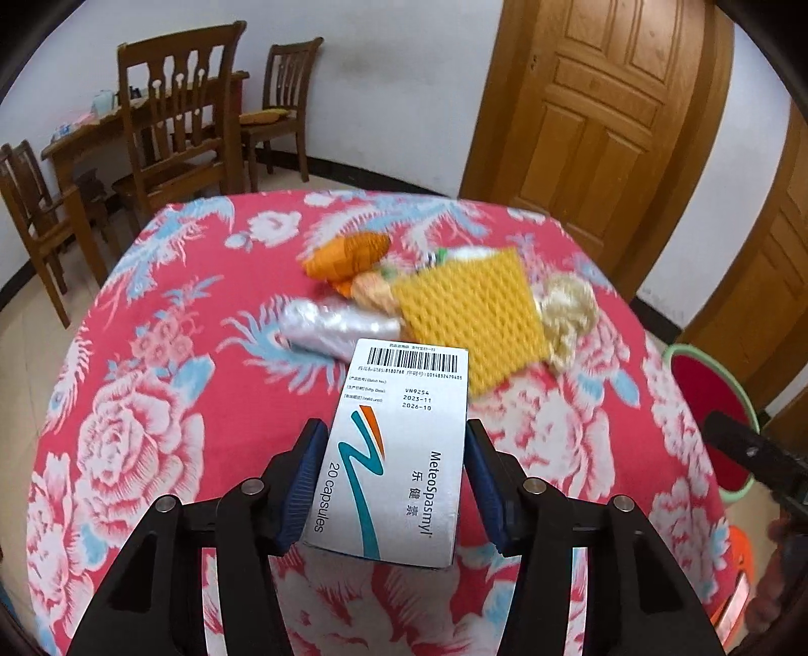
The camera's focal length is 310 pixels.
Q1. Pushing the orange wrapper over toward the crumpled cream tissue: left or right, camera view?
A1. right

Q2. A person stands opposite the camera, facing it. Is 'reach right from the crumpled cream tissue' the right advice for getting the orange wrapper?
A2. yes

